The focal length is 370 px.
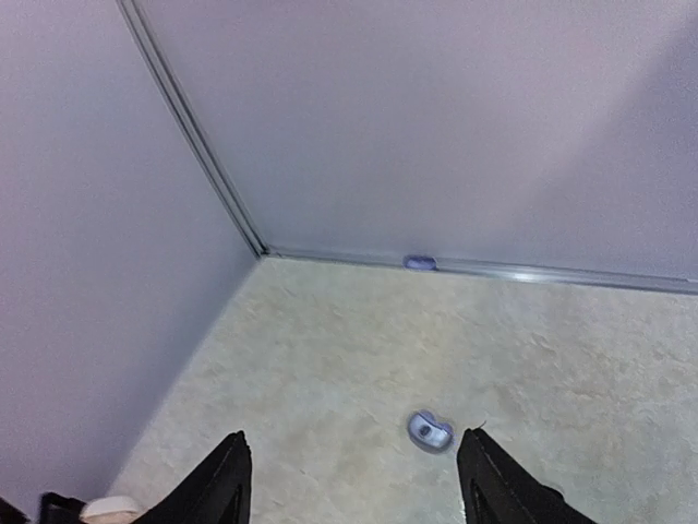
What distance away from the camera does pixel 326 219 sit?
0.723m

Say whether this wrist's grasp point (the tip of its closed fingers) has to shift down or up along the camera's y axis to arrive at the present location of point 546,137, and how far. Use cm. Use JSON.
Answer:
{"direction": "up", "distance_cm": 21.3}

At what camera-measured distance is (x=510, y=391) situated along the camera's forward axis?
442mm

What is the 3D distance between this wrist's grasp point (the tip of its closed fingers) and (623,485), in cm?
43.1

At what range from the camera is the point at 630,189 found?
1.327 feet

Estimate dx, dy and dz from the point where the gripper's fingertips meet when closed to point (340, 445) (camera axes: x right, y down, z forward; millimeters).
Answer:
(-15, 196, 366)

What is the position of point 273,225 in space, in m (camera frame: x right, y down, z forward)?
(-0.170, -0.077, 0.806)

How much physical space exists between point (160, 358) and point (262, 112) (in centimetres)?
49.9

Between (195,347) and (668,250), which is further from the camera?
(195,347)

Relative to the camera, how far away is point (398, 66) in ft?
1.448

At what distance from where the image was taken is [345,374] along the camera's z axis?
54.2 cm

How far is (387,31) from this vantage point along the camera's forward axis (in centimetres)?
41.0

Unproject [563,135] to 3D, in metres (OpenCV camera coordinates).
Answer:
(0.273, -0.160, 0.407)

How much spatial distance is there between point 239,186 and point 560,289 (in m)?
0.645

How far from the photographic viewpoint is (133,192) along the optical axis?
0.578 m

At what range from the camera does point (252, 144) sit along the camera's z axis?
654 mm

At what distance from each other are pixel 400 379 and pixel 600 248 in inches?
14.60

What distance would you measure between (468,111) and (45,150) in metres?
0.625

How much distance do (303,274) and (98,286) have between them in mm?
393

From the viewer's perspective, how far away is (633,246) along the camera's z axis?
1.506ft

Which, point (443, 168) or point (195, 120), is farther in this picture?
point (195, 120)

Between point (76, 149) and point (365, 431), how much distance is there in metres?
0.616

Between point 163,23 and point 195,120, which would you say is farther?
point 195,120

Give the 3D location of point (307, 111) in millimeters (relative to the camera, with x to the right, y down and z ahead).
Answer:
(-69, -235, 555)

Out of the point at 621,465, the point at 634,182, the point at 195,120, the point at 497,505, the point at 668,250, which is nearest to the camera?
the point at 497,505

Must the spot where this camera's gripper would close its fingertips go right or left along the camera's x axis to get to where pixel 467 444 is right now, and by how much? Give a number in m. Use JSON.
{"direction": "right", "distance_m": 0.030}

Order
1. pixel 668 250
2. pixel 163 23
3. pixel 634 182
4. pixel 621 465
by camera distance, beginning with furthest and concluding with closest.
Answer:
1. pixel 163 23
2. pixel 668 250
3. pixel 634 182
4. pixel 621 465
